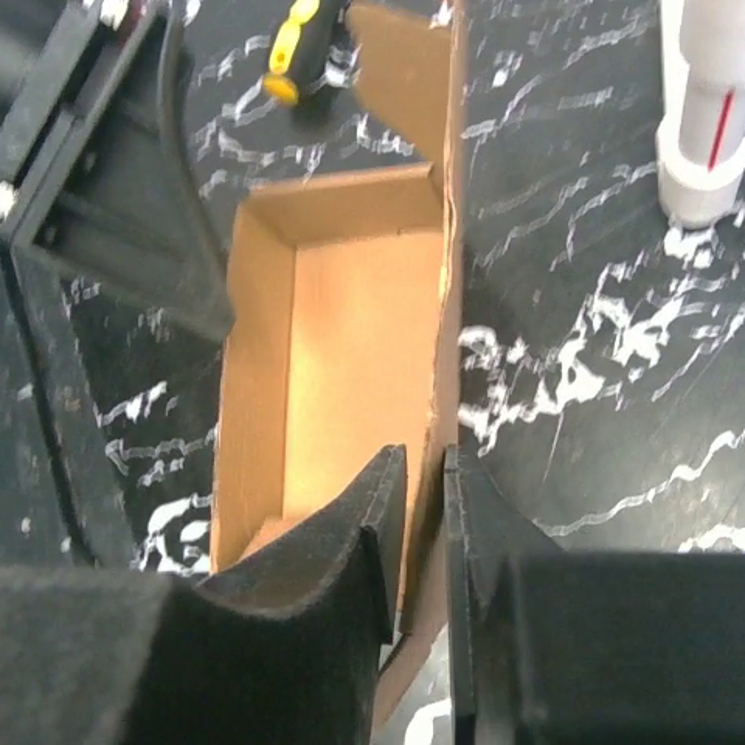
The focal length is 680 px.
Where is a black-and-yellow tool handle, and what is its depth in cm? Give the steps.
Pixel: (298, 50)
Edges: (273, 39), (328, 56)
Apparent size = √((328 − 273)² + (56 − 39)²) = 58 px
True size ≈ 3.0 cm
Depth = focal length × true size ÷ apparent size = 680 × 3.0 ÷ 58 = 35.2 cm
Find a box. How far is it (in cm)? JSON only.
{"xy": [339, 388], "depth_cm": 33.5}
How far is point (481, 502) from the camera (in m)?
0.105
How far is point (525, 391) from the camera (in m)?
0.320
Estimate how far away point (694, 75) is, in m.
0.210
